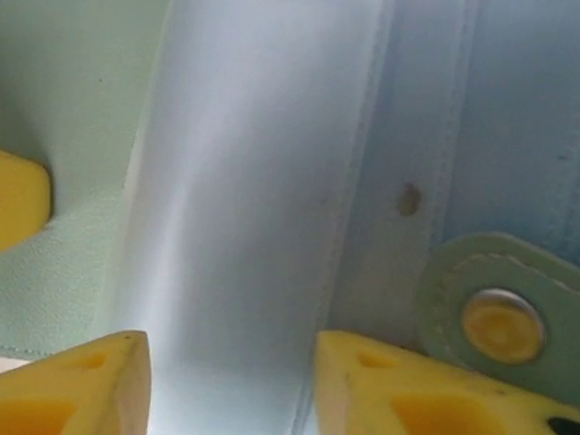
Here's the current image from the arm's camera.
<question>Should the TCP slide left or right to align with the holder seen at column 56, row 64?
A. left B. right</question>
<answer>A. left</answer>
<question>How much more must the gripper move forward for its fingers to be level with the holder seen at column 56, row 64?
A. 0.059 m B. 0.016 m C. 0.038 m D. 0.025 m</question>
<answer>A. 0.059 m</answer>
